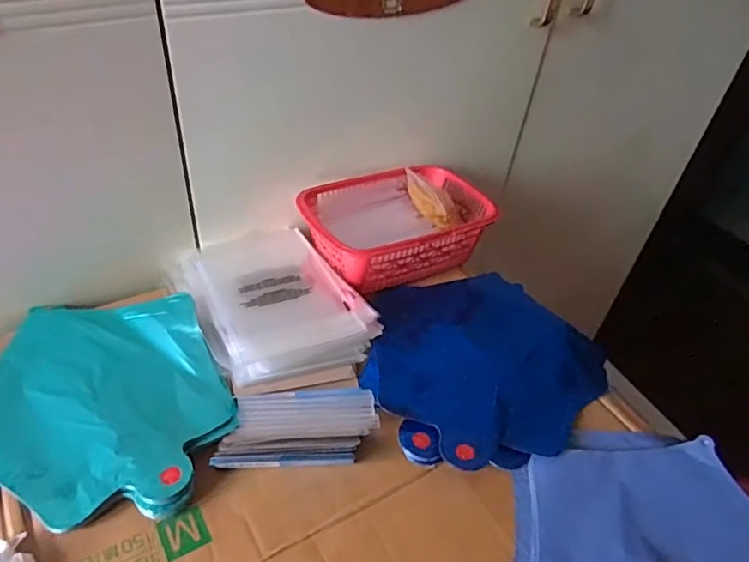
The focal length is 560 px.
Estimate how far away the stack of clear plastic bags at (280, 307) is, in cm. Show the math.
Edges: (245, 234), (314, 372)
True size ≈ 16.5 cm
Size in pixels = √((314 − 245)² + (372 − 234)²) = 154 px
Depth = focal length × true size ÷ size in pixels = 560 × 16.5 ÷ 154 = 60.0 cm
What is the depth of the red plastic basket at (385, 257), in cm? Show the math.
Edges: (314, 247), (492, 201)
True size ≈ 21.6 cm
Size in pixels = √((492 − 314)² + (247 − 201)²) = 184 px
Depth = focal length × true size ÷ size in pixels = 560 × 21.6 ÷ 184 = 65.7 cm
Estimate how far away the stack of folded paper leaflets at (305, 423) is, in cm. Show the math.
Edges: (225, 436), (377, 428)
True size ≈ 12.6 cm
Size in pixels = √((377 − 225)² + (436 − 428)²) = 152 px
Depth = focal length × true size ÷ size in pixels = 560 × 12.6 ÷ 152 = 46.4 cm
